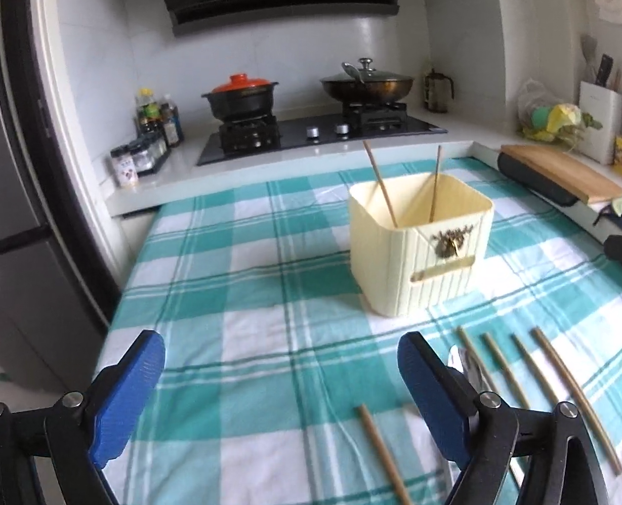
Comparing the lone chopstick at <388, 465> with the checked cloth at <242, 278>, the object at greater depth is the checked cloth.
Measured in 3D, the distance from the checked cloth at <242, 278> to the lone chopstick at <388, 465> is 32.8 centimeters.
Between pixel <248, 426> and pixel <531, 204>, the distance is 68.9 centimeters.
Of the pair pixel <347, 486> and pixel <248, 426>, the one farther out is pixel <248, 426>.
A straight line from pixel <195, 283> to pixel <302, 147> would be 50.0 centimeters long.
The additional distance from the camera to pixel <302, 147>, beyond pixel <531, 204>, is 23.3 centimeters.
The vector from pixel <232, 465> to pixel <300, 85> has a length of 126.0 centimeters.
